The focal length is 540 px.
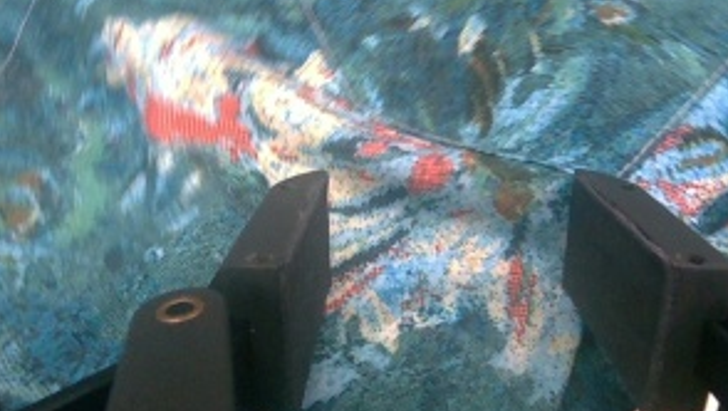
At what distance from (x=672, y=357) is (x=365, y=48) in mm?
99

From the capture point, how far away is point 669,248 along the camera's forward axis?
0.218 ft

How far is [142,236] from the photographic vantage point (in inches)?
5.03

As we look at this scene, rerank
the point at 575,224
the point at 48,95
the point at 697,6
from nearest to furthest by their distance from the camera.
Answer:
the point at 575,224 → the point at 697,6 → the point at 48,95

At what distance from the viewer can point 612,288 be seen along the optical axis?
76 millimetres

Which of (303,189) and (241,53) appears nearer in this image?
(303,189)

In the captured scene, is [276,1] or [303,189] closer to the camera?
[303,189]

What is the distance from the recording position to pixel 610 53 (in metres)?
0.12

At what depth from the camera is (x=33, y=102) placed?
14.9 centimetres

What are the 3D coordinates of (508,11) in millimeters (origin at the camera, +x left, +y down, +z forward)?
(-36, -49, 131)

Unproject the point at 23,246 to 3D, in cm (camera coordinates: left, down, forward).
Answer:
(8.0, 0.9, 13.3)

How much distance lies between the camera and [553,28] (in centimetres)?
12.6

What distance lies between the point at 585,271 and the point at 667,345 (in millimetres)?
19

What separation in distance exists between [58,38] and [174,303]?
124mm

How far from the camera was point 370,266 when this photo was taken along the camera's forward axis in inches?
4.49

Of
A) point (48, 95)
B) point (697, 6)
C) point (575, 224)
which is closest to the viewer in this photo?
point (575, 224)

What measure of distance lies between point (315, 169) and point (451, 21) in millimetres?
51

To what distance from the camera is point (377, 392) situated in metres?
0.10

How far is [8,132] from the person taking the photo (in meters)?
0.15

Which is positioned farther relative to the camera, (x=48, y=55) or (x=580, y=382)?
(x=48, y=55)

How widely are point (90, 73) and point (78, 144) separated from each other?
0.02 meters

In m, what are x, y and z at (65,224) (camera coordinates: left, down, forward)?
(0.071, 0.004, 0.133)
